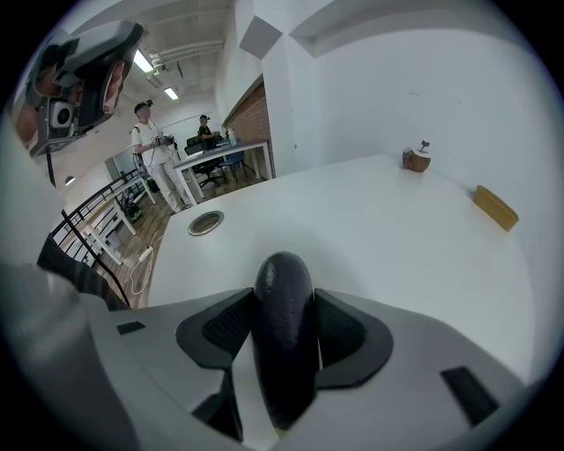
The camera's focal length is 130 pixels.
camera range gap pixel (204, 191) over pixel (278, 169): 146 centimeters.
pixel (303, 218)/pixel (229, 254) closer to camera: Pixel (229, 254).
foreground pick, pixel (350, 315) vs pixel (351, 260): Pixel (350, 315).
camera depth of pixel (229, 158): 254 centimeters.
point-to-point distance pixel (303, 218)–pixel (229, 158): 295 centimeters.
